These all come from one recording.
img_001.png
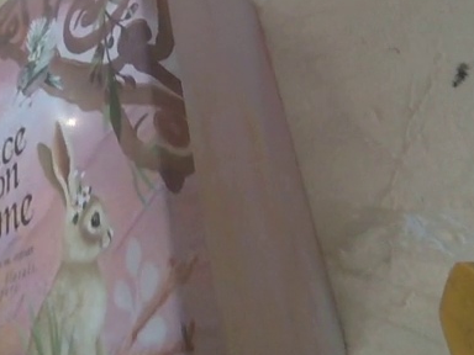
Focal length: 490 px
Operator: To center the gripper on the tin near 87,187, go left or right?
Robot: left
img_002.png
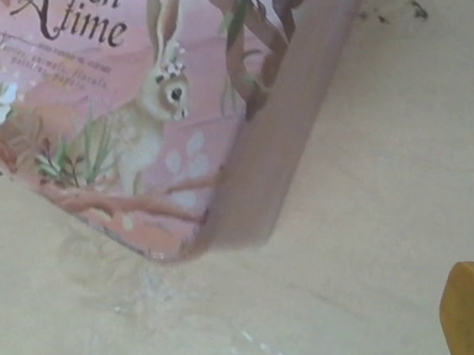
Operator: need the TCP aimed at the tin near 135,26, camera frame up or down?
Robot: up
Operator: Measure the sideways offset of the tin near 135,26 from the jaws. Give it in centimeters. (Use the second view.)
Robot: 2.6 to the left
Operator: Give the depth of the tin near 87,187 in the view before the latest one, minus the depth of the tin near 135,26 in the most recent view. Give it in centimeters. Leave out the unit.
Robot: -4.7
